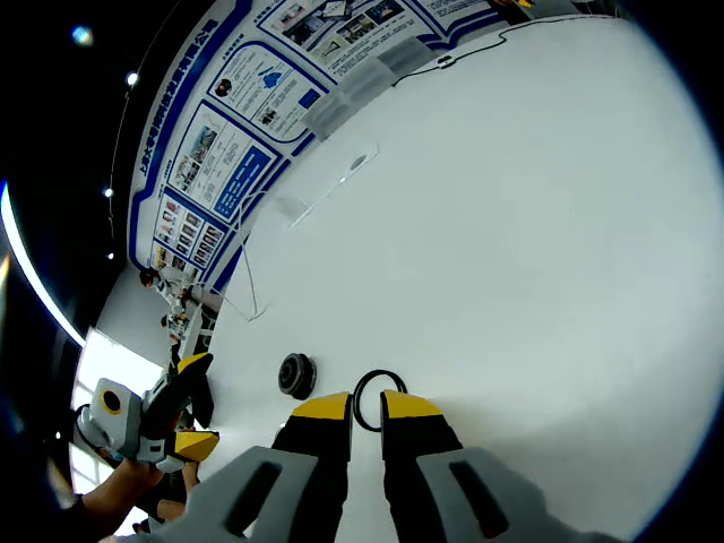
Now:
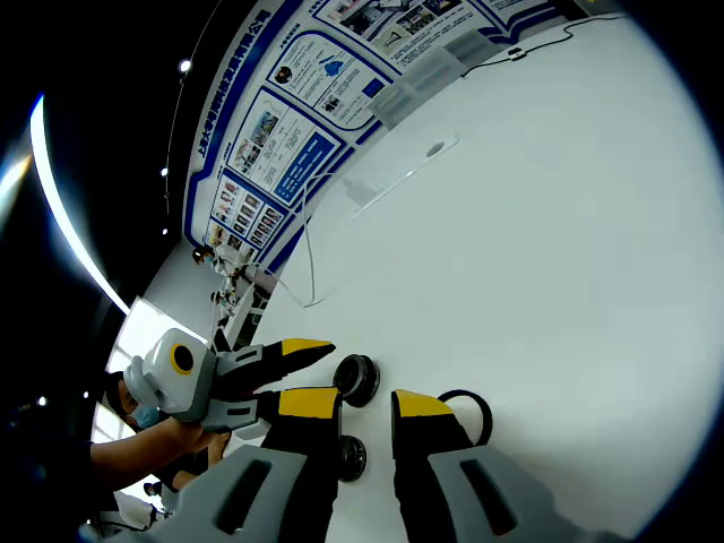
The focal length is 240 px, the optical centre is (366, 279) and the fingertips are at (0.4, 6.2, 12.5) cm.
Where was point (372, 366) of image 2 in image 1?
[309, 362]
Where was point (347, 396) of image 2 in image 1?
[291, 390]
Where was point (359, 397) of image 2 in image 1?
[301, 391]
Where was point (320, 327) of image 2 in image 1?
[267, 339]
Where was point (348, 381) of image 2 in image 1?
[290, 377]
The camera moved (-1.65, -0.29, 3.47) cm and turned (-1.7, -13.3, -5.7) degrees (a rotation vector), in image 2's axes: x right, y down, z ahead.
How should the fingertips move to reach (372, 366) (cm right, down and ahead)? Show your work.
Same point in image 1: (309, 362)
Lens distortion: small
Without the rotation = (309, 362) rotated by (1.7, 13.3, 5.7) degrees = (359, 349)
Disparity in y = 349 - 366 = -17 px
Pixels from centre = 349 - 279 = 70 px
Depth = (focal length * move down - pixels from centre * move ahead) / disparity = (240 * (-0.29) - 70 * 3.47) / (-17) = (-69.6 - 242.9) / (-17) = -312.5 / (-17) = 18.4 cm
Right of the camera ~ 0.5 cm
Down from the camera ~ 7.0 cm
From the fingertips = (right, down, depth) - fingertips = (0.5, 7.0, 18.4) - (0.4, 6.2, 12.5) = (0.1, 0.8, 5.9) cm
Is that point where the fingertips would close? no
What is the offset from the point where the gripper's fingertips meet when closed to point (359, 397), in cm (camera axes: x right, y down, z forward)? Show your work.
Same point in image 1: (301, 391)
Lens distortion: small
Without the rotation = (301, 391) rotated by (1.7, 13.3, 5.7) degrees = (349, 374)
Disparity in y = 374 - 397 = -23 px
Pixels from centre = 374 - 279 = 95 px
Depth = (focal length * move down - pixels from centre * move ahead) / disparity = (240 * (-0.29) - 95 * 3.47) / (-23) = (-69.6 - 329.65) / (-23) = -399.25 / (-23) = 17.4 cm
Right of the camera ~ -0.6 cm
Down from the camera ~ 9.3 cm
From the fingertips = (right, down, depth) - fingertips = (-0.6, 9.3, 17.4) - (0.4, 6.2, 12.5) = (-1.0, 3.1, 4.9) cm
Is that point where the fingertips would close? no
